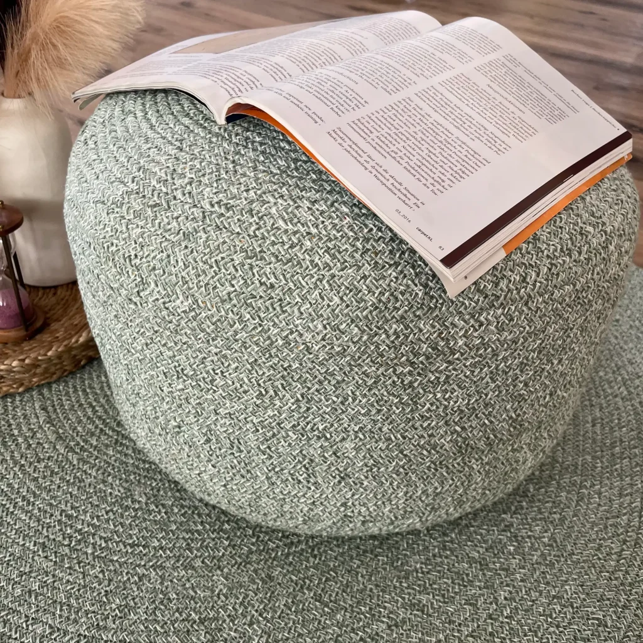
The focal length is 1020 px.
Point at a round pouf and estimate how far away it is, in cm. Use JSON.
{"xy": [320, 326], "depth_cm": 77.3}
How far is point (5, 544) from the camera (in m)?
0.960
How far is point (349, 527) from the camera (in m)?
0.902
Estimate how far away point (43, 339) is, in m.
1.116
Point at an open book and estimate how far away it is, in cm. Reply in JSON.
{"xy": [409, 123], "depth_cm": 83.6}
